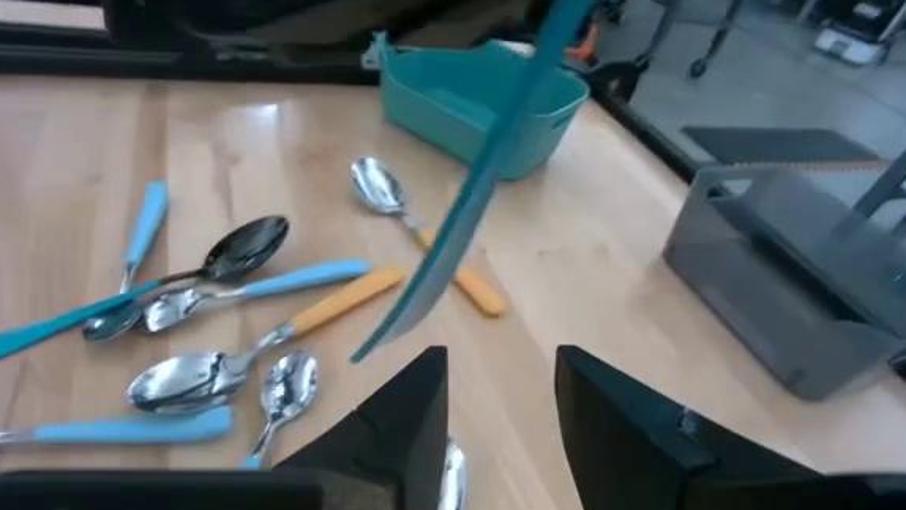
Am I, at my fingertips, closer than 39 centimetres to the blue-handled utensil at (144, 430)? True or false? True
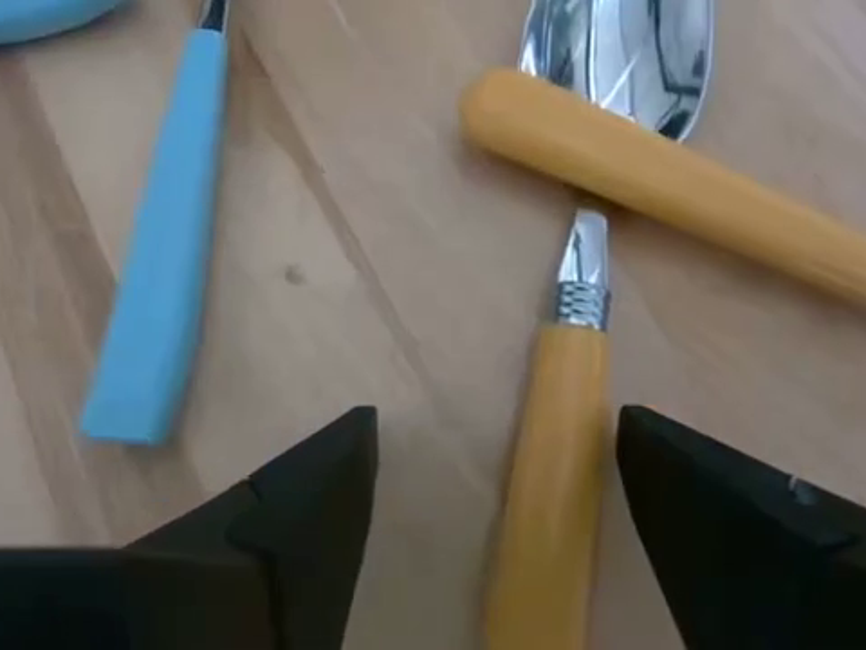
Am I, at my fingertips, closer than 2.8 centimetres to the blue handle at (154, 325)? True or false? False
